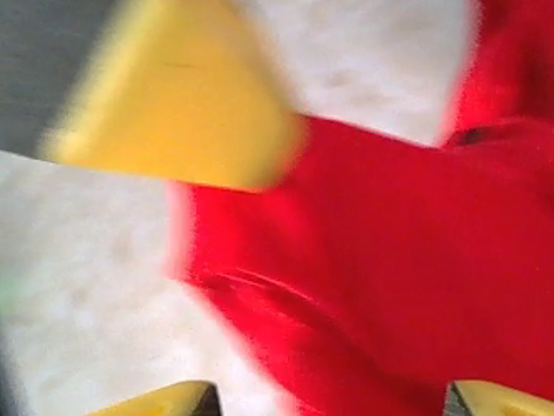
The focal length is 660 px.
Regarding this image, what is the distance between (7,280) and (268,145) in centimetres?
38.9

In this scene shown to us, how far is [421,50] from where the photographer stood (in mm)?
351

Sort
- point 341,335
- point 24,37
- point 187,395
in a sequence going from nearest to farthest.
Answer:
1. point 187,395
2. point 24,37
3. point 341,335

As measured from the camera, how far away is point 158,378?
0.35 meters

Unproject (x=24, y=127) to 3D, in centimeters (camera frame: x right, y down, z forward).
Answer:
(-4.1, -1.3, 11.0)

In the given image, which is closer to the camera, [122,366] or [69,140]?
[69,140]

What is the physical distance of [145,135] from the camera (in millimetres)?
110

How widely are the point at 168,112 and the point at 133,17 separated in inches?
0.64

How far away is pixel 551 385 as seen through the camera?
0.15 m

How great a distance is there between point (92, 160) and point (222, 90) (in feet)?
0.08

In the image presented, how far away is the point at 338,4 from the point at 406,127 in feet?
0.39

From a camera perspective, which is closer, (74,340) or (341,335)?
(341,335)

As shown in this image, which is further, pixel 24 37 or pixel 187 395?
pixel 24 37

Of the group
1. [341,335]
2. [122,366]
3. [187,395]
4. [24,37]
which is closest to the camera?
[187,395]

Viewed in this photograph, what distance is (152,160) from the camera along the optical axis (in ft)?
0.37

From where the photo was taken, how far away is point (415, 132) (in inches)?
12.92

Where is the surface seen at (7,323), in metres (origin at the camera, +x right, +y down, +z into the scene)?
(-0.171, 0.073, 0.437)

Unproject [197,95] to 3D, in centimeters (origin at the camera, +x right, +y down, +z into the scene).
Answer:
(-1.3, -1.9, 11.0)

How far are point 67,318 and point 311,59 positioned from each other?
0.21 meters

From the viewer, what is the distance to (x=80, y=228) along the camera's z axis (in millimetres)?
442

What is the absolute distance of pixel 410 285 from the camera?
0.14 meters

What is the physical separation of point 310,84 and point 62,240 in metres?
0.20

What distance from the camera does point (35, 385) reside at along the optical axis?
397 millimetres
